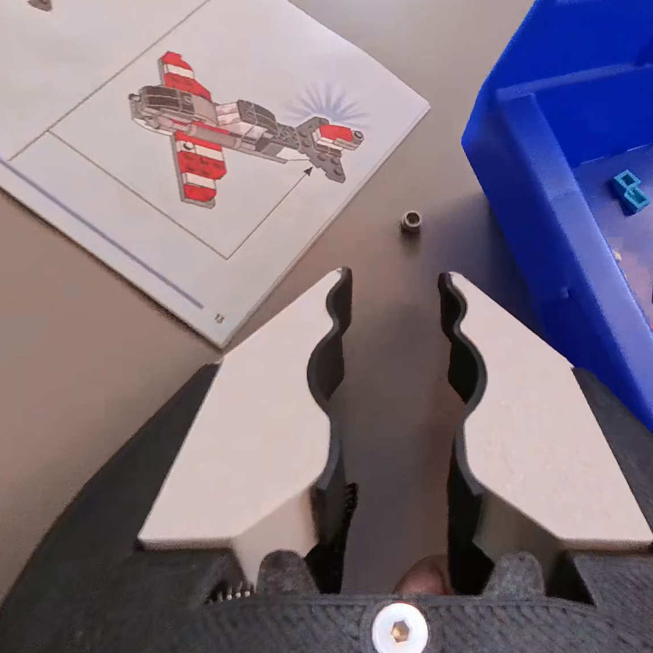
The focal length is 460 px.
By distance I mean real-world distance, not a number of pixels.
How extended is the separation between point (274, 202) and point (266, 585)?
0.14 m

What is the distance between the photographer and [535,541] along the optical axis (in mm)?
62

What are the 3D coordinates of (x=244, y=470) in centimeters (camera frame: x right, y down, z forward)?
(-1.2, 2.2, 7.6)

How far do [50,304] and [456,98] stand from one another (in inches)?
6.57

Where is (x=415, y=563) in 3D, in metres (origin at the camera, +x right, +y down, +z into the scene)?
(0.029, 0.074, 0.144)

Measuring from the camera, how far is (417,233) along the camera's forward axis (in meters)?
0.17

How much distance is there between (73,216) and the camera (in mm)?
169

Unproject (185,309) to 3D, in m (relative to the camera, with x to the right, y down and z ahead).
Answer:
(-0.044, -0.006, 0.161)

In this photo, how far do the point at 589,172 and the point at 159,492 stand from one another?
0.19 meters

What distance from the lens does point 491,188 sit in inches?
5.50

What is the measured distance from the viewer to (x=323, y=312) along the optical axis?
112 mm

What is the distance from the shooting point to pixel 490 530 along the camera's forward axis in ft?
0.22

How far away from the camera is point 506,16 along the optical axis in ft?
0.64

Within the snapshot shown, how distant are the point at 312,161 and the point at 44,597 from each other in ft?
0.49

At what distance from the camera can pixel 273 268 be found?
0.17 m

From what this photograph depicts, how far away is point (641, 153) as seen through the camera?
176 millimetres
